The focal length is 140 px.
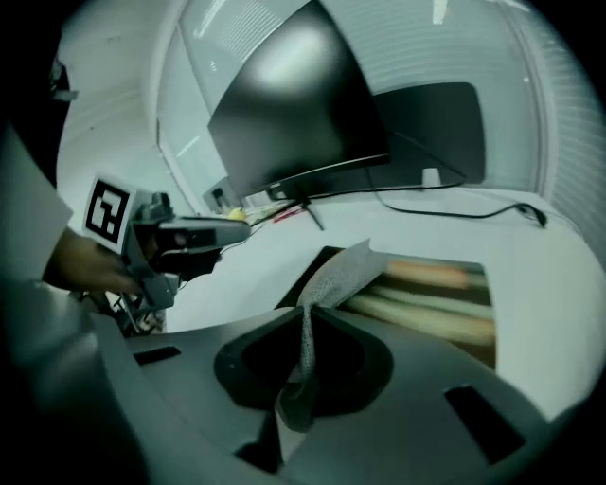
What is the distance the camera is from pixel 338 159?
0.841ft

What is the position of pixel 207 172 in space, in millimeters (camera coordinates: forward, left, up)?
(991, 807, 554)

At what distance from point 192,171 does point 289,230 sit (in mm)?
1524

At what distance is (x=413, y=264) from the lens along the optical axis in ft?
0.502

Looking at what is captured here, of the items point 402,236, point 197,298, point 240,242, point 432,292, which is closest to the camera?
point 432,292

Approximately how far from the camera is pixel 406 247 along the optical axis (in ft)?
0.596

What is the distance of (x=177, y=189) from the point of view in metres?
1.421

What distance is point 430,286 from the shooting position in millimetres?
120

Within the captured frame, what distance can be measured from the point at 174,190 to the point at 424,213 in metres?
2.303

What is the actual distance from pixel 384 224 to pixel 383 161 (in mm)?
113

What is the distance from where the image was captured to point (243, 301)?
0.707ft

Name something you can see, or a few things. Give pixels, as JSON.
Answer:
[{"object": "cloth", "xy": [343, 274]}]

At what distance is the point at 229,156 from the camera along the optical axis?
47.2cm

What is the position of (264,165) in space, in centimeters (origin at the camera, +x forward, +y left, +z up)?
(38.7, 11.9, 22.0)

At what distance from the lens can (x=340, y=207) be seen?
38.5 cm

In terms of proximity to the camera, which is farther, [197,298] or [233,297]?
[197,298]

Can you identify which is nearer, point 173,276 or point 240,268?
point 173,276

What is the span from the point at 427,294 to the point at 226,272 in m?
0.377
